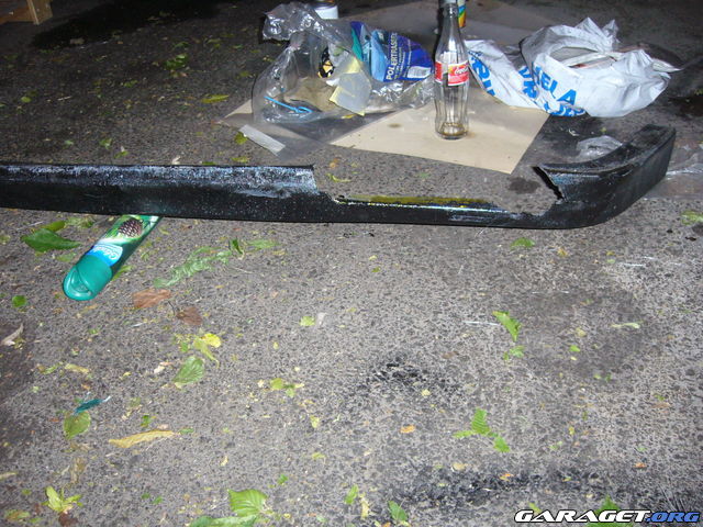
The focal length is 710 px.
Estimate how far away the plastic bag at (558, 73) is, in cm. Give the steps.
Edges: (469, 66), (677, 68)
Physical size ~ 42.2 cm
Size in the image = sqrt((677 - 469)**2 + (68 - 66)**2) = 208 px
Depth = focal length * physical size / size in the image = 710 * 42.2 / 208 = 144.0 cm
